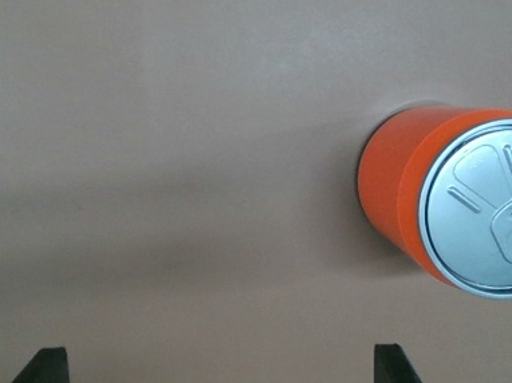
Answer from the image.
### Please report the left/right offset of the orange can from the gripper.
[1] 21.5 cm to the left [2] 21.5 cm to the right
2

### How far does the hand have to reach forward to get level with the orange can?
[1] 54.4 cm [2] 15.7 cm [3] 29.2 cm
3

